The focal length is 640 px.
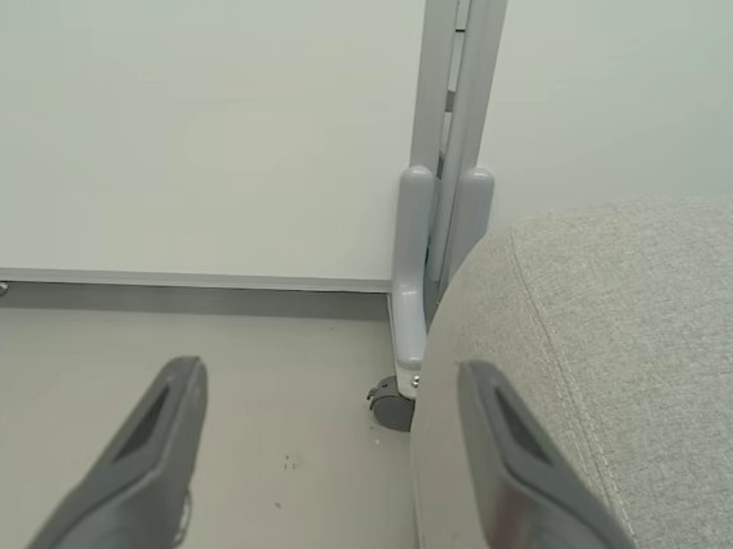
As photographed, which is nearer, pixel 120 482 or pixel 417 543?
pixel 120 482

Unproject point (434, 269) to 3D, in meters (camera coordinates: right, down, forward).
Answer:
(0.091, -0.004, 0.864)

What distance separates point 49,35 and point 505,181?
21.75 inches

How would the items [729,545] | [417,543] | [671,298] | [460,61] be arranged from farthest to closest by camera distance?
[460,61]
[417,543]
[671,298]
[729,545]

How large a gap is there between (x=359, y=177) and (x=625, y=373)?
0.54m

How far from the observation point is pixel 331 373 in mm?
846

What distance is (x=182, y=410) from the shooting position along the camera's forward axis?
0.310ft

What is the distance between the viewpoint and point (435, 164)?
2.627 ft

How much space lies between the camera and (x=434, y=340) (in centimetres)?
52.6

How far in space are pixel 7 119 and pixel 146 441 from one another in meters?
0.81

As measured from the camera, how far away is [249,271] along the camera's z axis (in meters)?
0.87

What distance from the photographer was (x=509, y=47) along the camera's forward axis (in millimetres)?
731

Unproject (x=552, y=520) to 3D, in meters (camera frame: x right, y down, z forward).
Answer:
(0.023, 0.031, 0.076)

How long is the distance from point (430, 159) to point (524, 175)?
117mm

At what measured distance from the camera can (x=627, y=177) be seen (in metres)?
0.81

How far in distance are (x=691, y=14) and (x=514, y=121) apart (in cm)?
19.8

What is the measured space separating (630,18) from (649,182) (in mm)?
191

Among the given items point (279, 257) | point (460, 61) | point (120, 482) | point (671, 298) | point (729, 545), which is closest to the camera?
point (120, 482)

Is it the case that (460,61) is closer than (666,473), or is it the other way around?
(666,473)

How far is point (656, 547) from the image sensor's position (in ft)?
0.77

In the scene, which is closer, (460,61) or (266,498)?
(266,498)

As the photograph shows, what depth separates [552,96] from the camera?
29.86 inches

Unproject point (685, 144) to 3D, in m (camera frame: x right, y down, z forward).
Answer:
(0.371, -0.147, 0.788)
